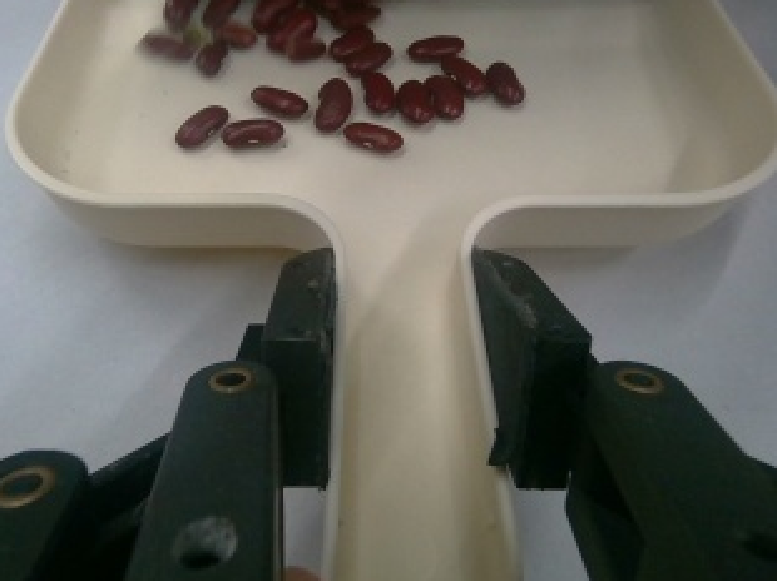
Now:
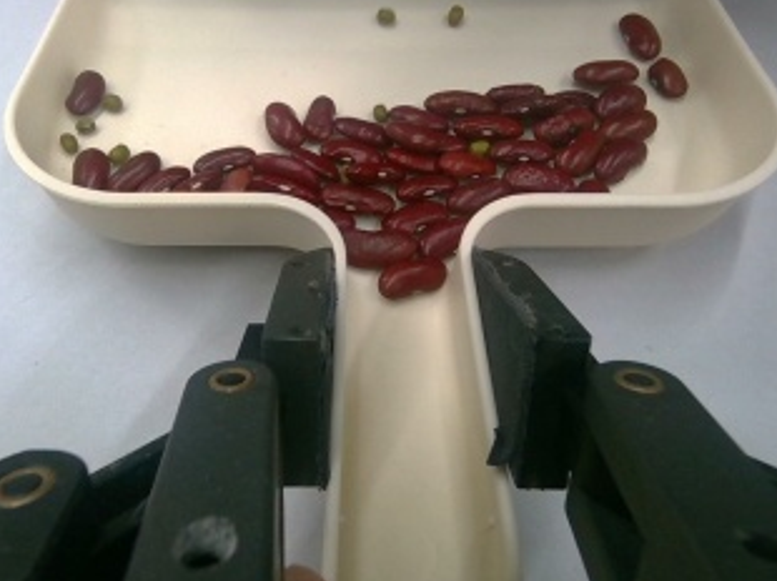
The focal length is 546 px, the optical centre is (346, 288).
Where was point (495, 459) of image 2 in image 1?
on the gripper
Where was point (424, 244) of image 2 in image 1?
moved
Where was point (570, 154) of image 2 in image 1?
hidden
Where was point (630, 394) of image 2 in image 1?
on the gripper
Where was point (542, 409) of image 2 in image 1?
on the gripper
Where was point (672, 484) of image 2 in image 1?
on the gripper
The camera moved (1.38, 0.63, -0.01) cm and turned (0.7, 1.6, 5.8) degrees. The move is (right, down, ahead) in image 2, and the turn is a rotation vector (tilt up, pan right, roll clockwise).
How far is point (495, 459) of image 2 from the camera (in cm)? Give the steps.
Match in image 1: it moves with the camera, so can't triangulate
Depth ~ 7.7 cm
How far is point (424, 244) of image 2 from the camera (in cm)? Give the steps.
Match in image 1: it moved, so can't triangulate
Depth ~ 10.6 cm
